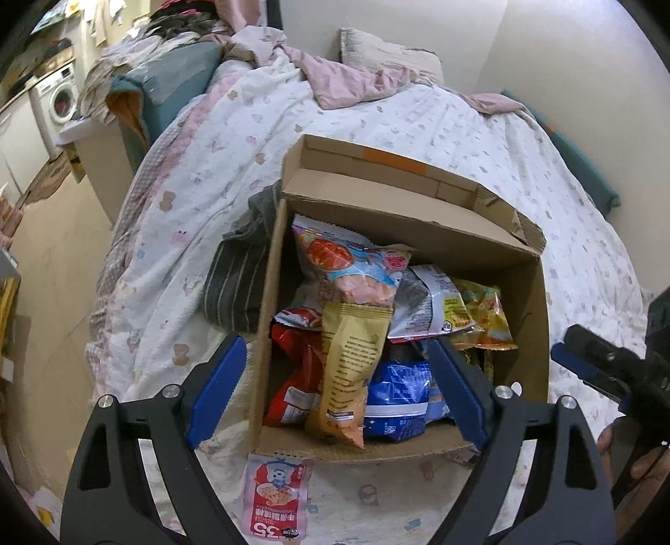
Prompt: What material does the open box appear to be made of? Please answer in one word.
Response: Cardboard

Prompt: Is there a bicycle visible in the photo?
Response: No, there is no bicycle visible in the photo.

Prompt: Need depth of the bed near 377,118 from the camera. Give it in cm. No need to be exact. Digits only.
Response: 57

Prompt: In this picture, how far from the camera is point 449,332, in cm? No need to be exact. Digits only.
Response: 22

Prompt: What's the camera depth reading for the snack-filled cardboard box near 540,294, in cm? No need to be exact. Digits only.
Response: 22

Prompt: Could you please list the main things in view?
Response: The view includes a bed with a patterned sheet, an open box holding colourful packets, a pillow, a striped dark cloth, a washing machine and black gripper parts with blue pads.

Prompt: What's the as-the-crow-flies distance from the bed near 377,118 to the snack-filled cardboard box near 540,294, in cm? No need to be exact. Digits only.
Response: 56

